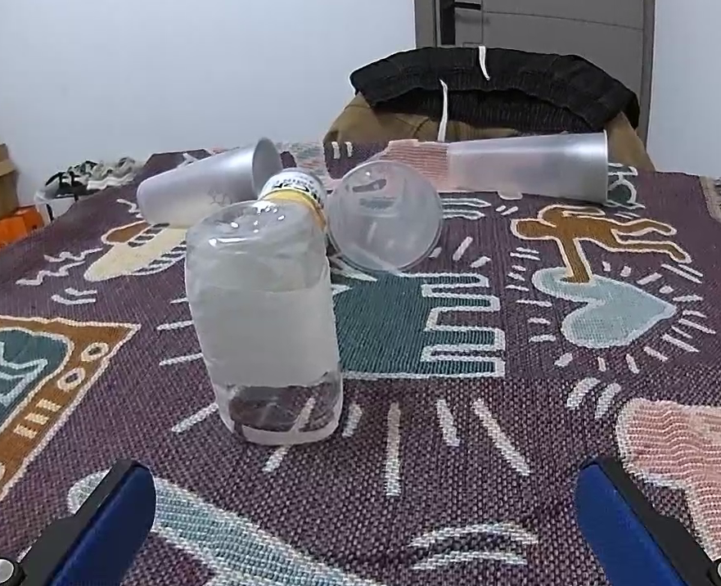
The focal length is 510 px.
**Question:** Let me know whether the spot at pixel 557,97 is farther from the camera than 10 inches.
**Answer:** yes

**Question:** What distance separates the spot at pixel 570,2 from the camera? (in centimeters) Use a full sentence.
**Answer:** The spot at pixel 570,2 lies at roughly 148.1 centimeters from the camera.

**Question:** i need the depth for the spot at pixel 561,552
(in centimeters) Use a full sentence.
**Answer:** The spot at pixel 561,552 lies at roughly 16.9 centimeters from the camera.

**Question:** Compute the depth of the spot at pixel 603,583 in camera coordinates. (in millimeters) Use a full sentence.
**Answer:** The distance between the lens and the spot at pixel 603,583 is 154 millimeters.

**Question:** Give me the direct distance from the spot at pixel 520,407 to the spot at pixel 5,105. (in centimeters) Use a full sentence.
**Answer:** A string stretched from the spot at pixel 520,407 to the spot at pixel 5,105 would measure 280.4 centimeters.

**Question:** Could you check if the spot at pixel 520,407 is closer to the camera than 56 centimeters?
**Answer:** yes

